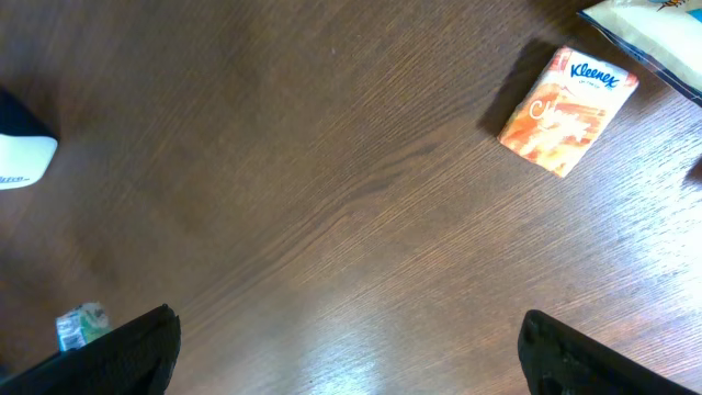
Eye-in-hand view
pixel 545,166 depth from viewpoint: 10.0 inches
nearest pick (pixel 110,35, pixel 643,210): pixel 643,210
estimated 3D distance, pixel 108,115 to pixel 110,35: 3.2 inches
